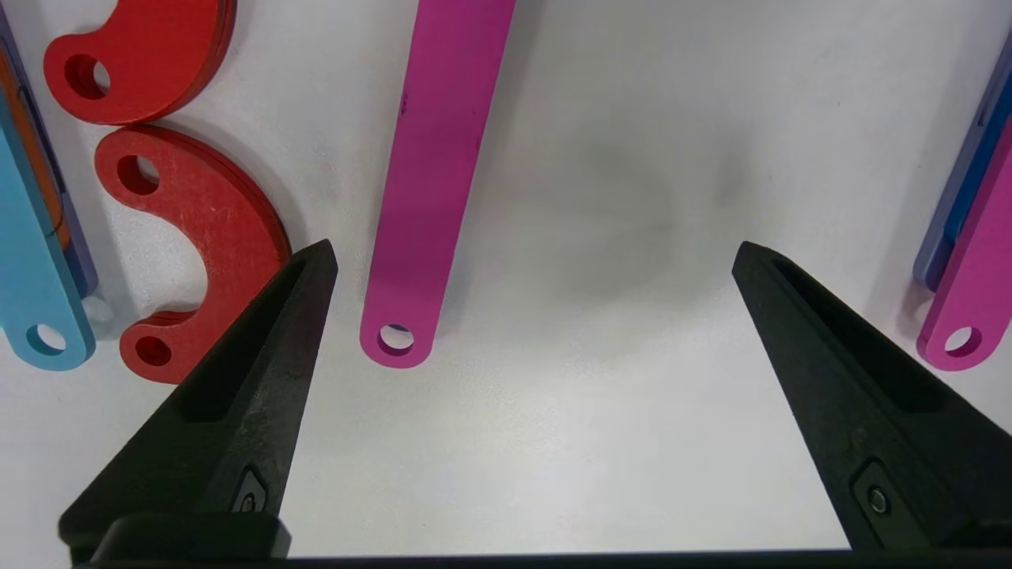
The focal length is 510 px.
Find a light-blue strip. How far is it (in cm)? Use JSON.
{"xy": [32, 261], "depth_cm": 12.7}
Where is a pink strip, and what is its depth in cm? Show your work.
Position in the image: (435, 182)
Endpoints: (388, 168), (470, 188)
Span in pixels = √((470 − 388)² + (188 − 168)²) = 84 px
Physical span ≈ 2.0 cm
Distance = focal length × physical span ÷ span in pixels = 510 × 2.0 ÷ 84 = 12.1 cm
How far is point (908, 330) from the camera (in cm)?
14.8
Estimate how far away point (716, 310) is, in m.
0.145
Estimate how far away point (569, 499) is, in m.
0.173
